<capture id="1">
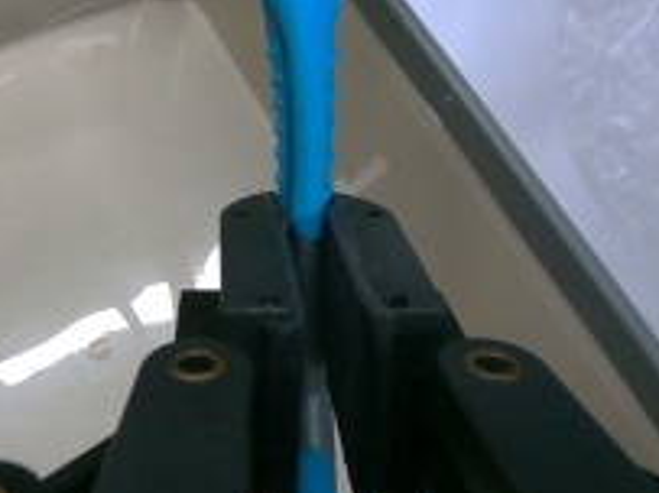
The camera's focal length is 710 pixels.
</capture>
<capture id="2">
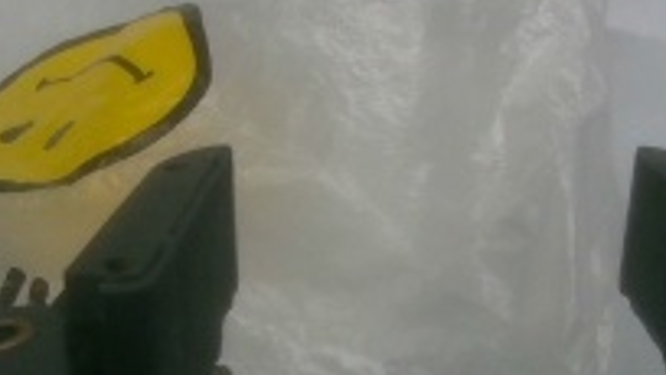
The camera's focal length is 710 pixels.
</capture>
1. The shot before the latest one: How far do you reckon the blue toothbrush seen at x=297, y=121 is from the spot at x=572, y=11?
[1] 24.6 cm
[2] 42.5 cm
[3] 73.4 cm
1
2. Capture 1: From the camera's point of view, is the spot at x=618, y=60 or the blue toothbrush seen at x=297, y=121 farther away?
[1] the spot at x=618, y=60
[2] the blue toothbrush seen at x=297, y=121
1
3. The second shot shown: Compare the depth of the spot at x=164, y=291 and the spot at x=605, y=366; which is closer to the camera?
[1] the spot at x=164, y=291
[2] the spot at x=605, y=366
1
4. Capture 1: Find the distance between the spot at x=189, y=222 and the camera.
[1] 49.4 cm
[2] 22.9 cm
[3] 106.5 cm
2
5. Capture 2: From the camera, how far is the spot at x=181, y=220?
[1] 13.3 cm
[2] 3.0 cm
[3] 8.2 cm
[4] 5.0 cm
3
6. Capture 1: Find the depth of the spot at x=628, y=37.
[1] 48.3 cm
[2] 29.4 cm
2
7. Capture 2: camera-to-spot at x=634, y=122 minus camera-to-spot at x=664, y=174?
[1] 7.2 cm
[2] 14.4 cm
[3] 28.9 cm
2
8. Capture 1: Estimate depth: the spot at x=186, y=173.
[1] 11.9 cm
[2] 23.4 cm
2
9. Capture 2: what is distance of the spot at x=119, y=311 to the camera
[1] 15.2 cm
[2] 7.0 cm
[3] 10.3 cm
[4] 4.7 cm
2
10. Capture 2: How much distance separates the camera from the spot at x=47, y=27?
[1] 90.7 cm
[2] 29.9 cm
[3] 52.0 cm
2
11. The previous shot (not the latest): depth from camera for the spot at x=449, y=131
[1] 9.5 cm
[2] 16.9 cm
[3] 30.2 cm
2
